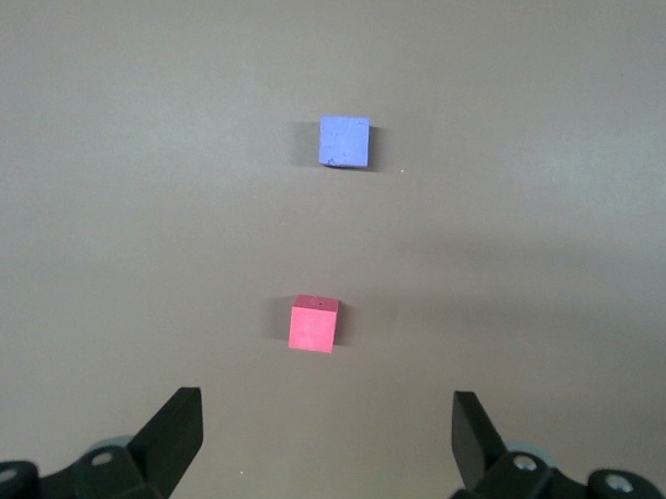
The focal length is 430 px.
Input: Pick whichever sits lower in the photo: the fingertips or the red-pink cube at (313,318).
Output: the fingertips
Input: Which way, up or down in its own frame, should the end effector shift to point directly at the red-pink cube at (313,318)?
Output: down
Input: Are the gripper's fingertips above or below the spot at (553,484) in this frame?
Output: above
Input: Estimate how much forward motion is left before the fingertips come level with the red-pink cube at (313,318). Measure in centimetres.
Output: ~40.6 centimetres
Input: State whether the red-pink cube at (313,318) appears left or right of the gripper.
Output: left
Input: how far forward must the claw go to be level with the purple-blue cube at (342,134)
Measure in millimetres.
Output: ~386 millimetres
